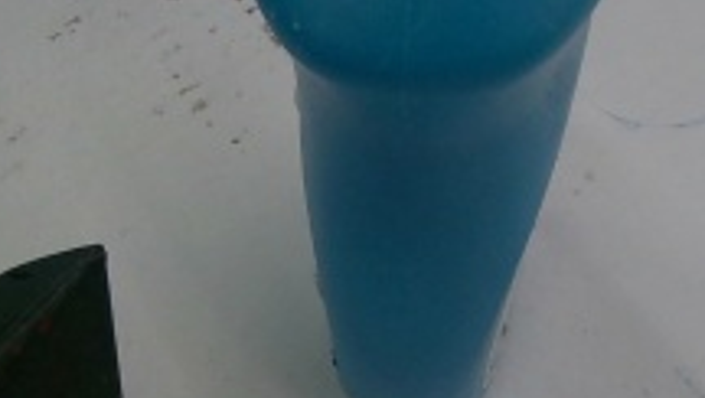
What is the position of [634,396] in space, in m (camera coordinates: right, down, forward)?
(0.080, 0.056, 0.196)

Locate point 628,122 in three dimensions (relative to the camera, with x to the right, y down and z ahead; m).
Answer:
(0.098, -0.027, 0.249)

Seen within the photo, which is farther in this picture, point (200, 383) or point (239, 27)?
point (239, 27)

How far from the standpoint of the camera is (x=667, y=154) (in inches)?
9.46

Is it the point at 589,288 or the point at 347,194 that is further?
the point at 589,288

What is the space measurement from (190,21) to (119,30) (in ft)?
0.096

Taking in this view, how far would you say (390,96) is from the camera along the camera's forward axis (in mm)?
82

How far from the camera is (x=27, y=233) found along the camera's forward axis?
240mm

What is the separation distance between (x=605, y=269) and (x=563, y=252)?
0.014 metres

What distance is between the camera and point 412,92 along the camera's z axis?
80 mm

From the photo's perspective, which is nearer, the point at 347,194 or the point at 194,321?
the point at 347,194

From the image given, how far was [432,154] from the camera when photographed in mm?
96

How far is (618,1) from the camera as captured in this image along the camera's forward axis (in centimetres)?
28.3

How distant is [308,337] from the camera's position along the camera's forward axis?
213 mm

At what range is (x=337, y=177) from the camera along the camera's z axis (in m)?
0.108

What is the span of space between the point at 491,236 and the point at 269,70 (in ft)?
0.574

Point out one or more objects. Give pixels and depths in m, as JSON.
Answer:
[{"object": "bottle", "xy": [438, 168], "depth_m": 0.099}]

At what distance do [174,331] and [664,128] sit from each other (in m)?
0.179
